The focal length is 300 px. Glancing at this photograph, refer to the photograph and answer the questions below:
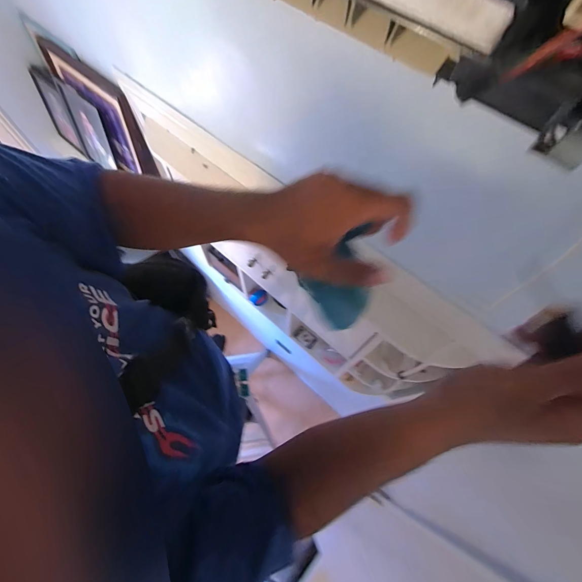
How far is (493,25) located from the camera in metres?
0.16

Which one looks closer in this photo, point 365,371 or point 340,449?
point 340,449

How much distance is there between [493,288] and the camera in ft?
1.67

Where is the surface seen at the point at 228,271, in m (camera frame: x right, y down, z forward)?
(-0.269, -0.080, 1.261)

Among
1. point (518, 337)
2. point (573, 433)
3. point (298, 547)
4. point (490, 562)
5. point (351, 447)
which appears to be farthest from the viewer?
point (298, 547)

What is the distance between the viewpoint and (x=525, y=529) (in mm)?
634

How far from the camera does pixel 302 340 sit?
4.119 ft

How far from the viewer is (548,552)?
54.5 cm

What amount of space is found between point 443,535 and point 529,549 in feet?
0.66

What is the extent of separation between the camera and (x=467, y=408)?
254 millimetres

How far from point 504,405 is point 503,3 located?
252 millimetres

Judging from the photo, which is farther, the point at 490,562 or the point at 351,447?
the point at 490,562

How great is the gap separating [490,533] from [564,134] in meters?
0.84

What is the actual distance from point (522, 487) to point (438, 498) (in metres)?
0.22

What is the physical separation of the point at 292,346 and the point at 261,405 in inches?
20.45

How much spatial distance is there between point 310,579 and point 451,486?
3.021 feet

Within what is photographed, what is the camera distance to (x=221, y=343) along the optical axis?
1637 millimetres

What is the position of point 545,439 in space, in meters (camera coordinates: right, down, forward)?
(0.182, 0.107, 0.221)

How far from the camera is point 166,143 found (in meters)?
0.93

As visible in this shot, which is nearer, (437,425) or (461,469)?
(437,425)

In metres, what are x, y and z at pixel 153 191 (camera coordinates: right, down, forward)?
(-0.160, -0.114, 0.339)

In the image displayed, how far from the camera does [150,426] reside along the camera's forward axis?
285mm

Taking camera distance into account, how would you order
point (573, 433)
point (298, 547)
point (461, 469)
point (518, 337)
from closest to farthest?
point (573, 433) → point (518, 337) → point (461, 469) → point (298, 547)
